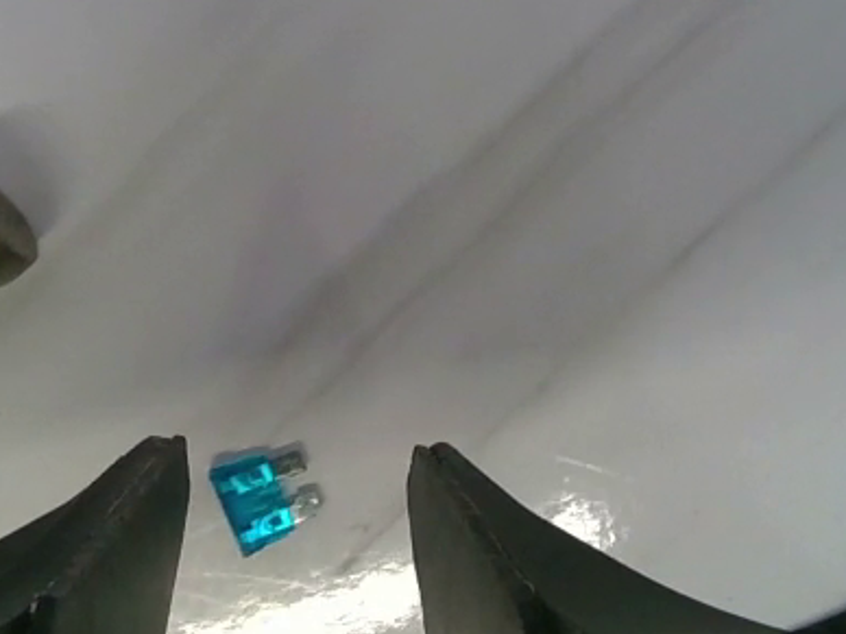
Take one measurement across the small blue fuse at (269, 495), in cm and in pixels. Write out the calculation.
Actual size ≈ 1.9 cm
Edges: (249, 450), (286, 534)
Size in pixels = √((286 - 249)² + (534 - 450)²) = 92 px
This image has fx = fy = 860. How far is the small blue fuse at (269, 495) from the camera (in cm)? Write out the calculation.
Distance = focal length · actual size / size in pixels = 860 · 1.9 / 92 = 17.8 cm
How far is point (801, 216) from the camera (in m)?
0.165
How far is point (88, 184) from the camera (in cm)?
16.0
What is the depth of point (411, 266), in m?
0.165
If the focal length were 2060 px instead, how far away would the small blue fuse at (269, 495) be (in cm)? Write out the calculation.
Distance = focal length · actual size / size in pixels = 2060 · 1.9 / 92 = 42.5 cm
